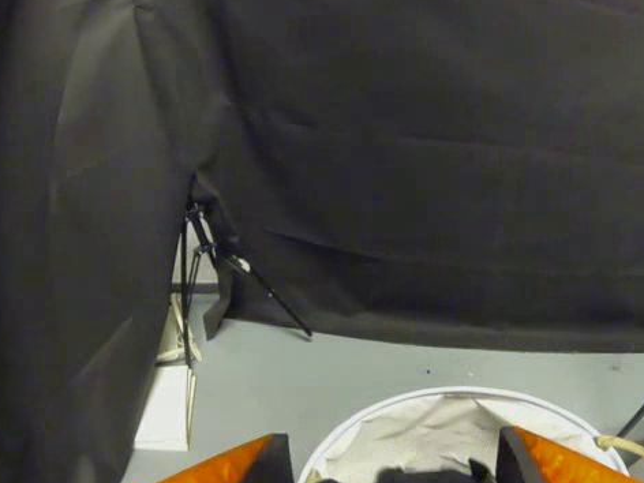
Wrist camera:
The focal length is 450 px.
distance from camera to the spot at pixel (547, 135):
68 cm
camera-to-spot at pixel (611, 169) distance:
68 cm
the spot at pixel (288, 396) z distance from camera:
91 cm
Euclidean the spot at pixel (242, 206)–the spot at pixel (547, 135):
62 cm
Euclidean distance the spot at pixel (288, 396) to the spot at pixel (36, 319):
56 cm
